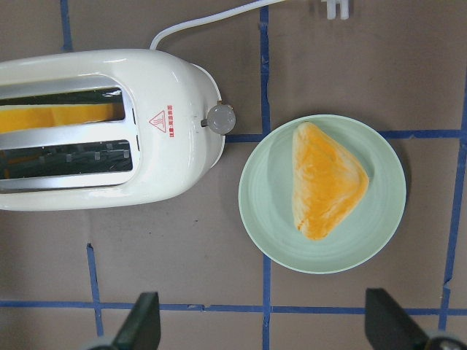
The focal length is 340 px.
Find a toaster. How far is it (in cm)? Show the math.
Location: (104, 127)
Opposite edges: (112, 49), (119, 205)
Size in the image = sqrt((119 - 112)^2 + (205 - 49)^2) = 156 px
Actual size: about 12.6 cm
Distance from the camera = focal length * actual size / size in the image = 340 * 12.6 / 156 = 27.5 cm
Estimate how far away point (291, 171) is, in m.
0.425
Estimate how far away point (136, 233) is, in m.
0.464
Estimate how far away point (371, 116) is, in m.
0.407
